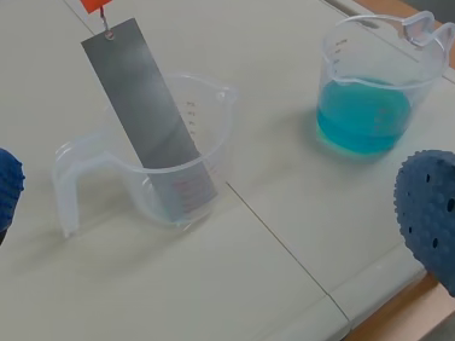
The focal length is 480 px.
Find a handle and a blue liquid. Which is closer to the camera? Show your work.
Handle: at (80, 156), depth ≈ 33.0 cm
Blue liquid: at (363, 117), depth ≈ 37.5 cm
Depths: 33.0 < 37.5
Answer: handle
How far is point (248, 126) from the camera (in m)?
0.442
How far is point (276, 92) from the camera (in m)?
0.470
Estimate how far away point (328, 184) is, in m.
0.392
